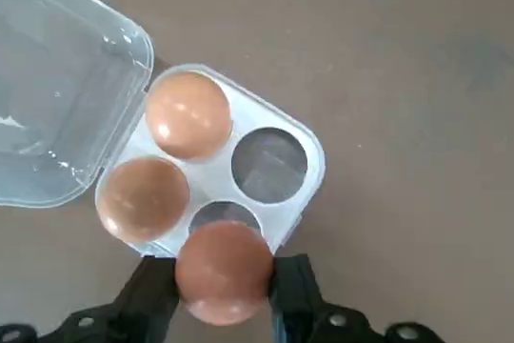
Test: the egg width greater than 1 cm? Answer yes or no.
Yes.

